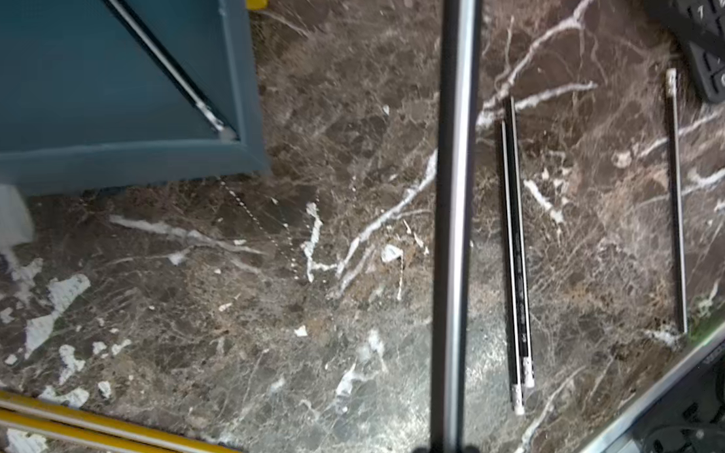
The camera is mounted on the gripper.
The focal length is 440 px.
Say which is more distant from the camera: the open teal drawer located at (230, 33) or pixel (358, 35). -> It's pixel (358, 35).
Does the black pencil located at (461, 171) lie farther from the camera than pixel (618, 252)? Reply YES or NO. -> NO
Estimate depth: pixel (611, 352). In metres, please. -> Maybe 0.294m.
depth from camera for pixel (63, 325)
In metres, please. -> Its depth is about 0.287m.
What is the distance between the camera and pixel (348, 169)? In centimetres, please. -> Close to 29.4cm.
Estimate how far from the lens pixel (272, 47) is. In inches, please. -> 11.6in.
